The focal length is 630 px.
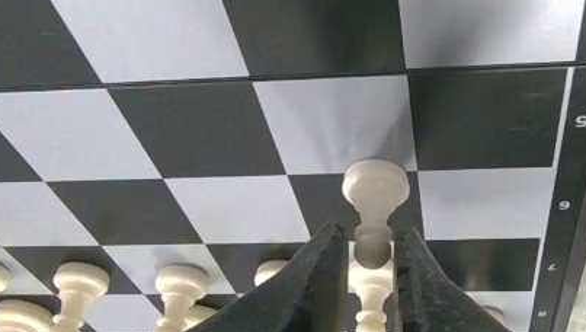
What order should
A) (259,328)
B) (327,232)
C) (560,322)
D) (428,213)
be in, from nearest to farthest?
(259,328) → (327,232) → (428,213) → (560,322)

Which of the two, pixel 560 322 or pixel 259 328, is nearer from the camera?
pixel 259 328

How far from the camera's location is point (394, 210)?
16.1 centimetres

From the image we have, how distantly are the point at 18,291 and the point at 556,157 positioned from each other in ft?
0.597

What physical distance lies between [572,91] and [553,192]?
0.035m

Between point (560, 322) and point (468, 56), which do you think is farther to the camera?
point (560, 322)

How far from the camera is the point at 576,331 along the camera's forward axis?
24.3 cm

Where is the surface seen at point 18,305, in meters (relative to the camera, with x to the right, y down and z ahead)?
(-0.092, 0.047, 0.233)

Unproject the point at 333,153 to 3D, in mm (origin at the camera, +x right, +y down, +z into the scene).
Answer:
(10, -3, 146)

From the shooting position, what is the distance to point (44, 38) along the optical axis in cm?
13.0

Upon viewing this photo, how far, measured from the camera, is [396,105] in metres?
0.130

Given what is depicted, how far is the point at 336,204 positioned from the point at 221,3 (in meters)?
0.065

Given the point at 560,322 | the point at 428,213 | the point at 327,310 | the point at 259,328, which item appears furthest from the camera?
the point at 560,322

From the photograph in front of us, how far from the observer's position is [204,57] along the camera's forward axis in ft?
0.419

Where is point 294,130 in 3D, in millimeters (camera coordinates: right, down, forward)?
(1, -8, 141)

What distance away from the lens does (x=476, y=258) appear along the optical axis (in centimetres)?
17.5

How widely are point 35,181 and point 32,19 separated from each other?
0.057 m

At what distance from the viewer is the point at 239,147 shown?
14.9cm

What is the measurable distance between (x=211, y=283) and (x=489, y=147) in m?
0.107

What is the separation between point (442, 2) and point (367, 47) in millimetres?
18

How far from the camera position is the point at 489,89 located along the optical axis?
0.122m

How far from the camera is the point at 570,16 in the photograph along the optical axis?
0.105m

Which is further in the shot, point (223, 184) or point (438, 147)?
point (223, 184)
